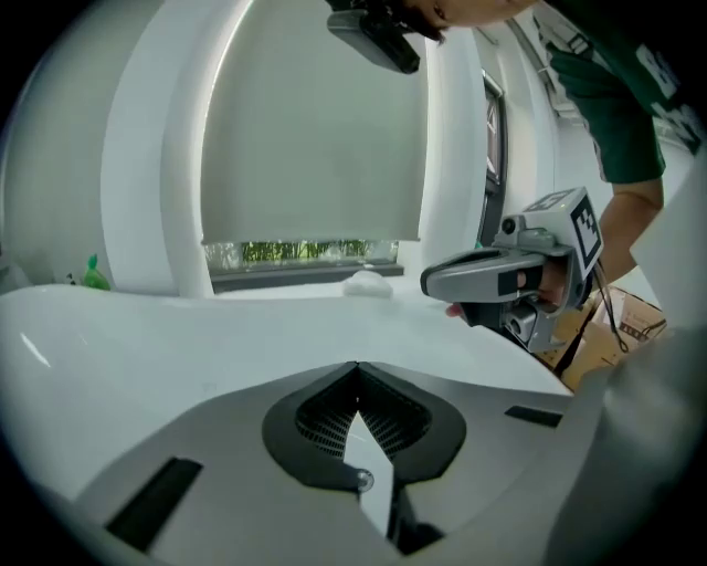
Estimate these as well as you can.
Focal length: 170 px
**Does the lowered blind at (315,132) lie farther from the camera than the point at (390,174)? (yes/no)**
No

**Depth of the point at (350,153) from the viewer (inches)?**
About 17.7 inches

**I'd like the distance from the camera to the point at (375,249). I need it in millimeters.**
About 878 millimeters

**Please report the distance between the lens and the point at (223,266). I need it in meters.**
About 0.576 meters

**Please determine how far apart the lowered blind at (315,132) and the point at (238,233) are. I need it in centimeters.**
About 38.5 centimeters

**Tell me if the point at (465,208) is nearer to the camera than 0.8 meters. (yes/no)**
Yes

